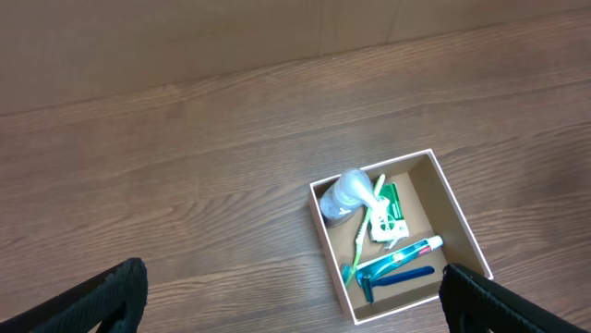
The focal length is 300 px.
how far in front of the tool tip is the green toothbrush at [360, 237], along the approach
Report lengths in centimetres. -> 30.4 cm
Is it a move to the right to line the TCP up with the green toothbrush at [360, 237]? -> yes
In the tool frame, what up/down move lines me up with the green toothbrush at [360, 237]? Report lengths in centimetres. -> down by 23.3 cm
